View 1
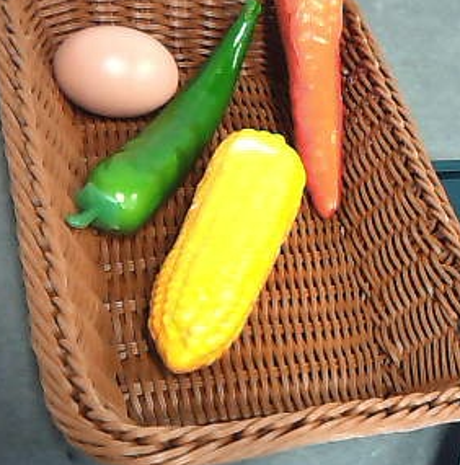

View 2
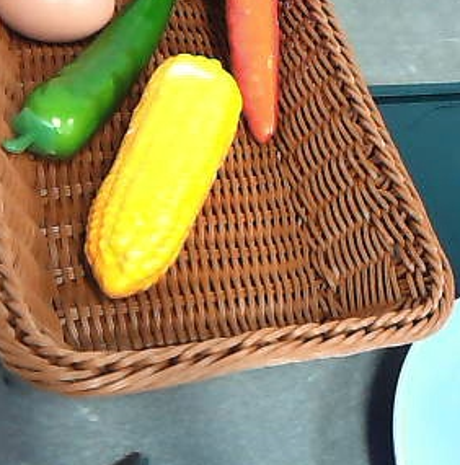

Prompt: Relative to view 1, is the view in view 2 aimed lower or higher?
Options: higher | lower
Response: lower

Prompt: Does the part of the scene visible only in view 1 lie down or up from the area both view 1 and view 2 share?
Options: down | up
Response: up

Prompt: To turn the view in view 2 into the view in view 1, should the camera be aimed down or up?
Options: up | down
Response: up

